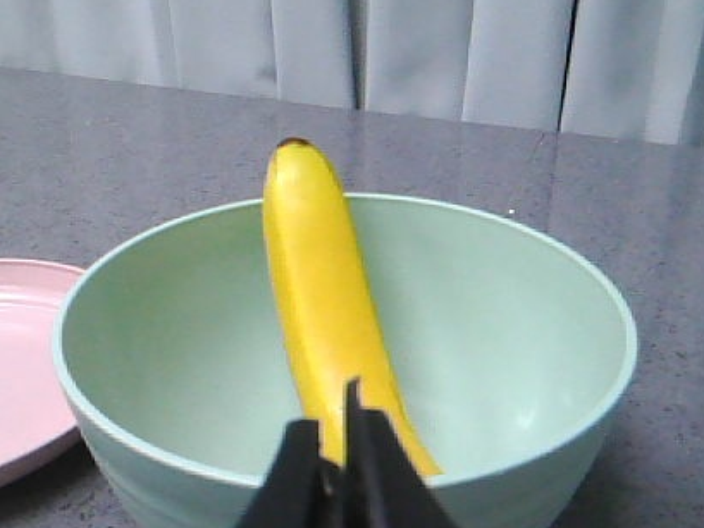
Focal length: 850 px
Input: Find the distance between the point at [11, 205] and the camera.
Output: 61.8 cm
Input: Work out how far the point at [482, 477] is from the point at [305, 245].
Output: 14.9 cm
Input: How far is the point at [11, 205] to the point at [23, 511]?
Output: 33.4 cm
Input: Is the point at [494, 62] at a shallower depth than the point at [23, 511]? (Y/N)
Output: N
